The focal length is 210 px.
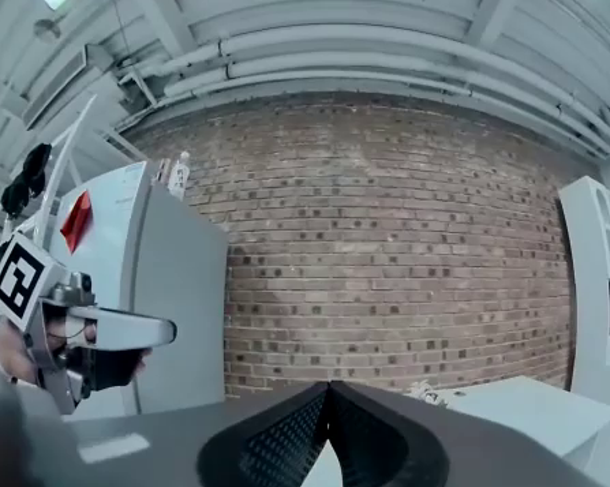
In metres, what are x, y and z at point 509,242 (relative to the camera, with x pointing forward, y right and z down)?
(0.836, 1.134, -0.057)

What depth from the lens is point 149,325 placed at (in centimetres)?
16.5

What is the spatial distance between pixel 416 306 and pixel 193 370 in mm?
965

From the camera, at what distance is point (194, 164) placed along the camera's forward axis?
1.25 m

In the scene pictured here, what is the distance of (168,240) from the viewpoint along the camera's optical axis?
574 millimetres

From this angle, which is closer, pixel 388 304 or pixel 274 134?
pixel 388 304

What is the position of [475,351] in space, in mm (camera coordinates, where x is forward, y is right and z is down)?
(713, 835, 505)

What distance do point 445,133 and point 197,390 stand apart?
1.85 metres

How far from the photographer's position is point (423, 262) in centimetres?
88.3

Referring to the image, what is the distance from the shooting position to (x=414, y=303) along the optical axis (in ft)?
2.74

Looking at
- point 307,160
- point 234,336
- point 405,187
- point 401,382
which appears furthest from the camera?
point 307,160

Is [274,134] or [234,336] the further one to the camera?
[274,134]

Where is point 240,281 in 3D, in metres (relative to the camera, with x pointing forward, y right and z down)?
(0.985, -0.317, 0.181)

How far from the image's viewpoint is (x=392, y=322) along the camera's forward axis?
827mm

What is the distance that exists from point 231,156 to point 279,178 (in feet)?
1.21

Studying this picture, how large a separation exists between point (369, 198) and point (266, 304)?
0.73 metres

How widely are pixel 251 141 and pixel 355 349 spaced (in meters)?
1.30

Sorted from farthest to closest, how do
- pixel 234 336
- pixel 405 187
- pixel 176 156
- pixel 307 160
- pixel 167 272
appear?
pixel 176 156, pixel 307 160, pixel 405 187, pixel 234 336, pixel 167 272

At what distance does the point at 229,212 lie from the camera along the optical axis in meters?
1.10

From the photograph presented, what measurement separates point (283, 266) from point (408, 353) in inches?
28.43

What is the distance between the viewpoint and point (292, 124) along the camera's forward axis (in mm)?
1226

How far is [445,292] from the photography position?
0.82 m

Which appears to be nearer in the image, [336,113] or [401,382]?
[401,382]
